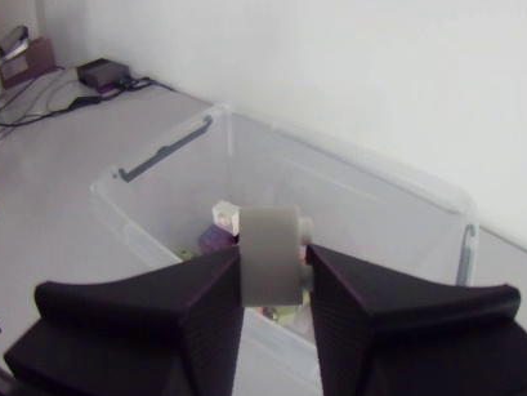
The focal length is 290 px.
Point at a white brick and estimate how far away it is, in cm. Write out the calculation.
Pixel: (271, 230)
Opposite edges: (275, 207), (275, 305)
Span in pixels = 305 - 207 = 98 px
Actual span ≈ 3.4 cm
Distance from the camera = focal length · actual span / span in pixels = 290 · 3.4 / 98 = 10.1 cm
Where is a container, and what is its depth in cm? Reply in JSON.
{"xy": [153, 169], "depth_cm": 25.8}
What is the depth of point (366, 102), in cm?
47.6
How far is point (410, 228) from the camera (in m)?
0.262
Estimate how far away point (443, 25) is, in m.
0.334
